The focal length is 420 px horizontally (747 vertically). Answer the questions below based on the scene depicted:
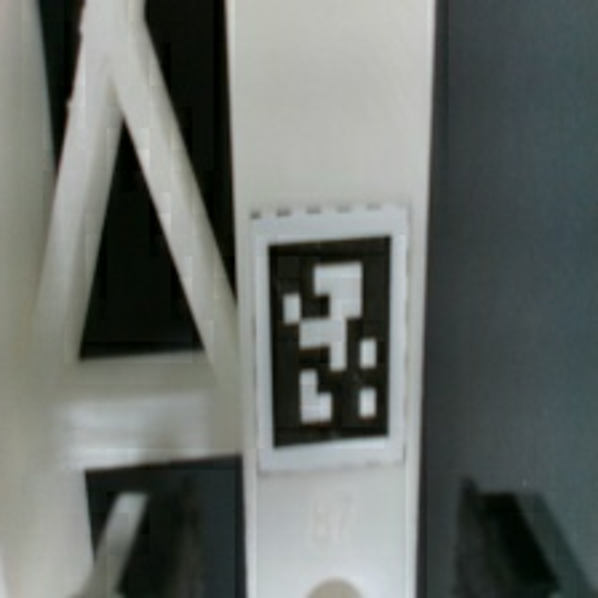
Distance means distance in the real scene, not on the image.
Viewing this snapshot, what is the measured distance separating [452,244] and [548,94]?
0.093 ft

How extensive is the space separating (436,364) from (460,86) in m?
0.037

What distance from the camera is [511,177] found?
0.325 feet

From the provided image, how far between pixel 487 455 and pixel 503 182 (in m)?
0.040

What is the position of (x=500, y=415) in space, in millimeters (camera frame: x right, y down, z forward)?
(50, 17, 108)

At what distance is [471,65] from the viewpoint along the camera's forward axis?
3.74 inches

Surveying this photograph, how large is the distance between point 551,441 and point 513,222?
3.6 cm

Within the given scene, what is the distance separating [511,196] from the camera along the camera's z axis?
10.0 cm

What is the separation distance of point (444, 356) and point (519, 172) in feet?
0.098

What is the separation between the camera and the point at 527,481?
0.367 feet

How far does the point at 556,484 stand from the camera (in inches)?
4.43

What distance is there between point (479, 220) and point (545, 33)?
2.7cm

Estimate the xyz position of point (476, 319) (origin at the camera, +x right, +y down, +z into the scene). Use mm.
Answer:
(43, 3, 104)

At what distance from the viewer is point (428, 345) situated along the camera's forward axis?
0.342 feet

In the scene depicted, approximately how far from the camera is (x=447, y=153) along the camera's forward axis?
0.320 feet

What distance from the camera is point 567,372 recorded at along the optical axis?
108 millimetres

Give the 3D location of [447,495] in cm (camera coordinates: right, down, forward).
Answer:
(3.8, 3.0, 11.0)

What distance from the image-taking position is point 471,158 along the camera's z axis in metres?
0.098
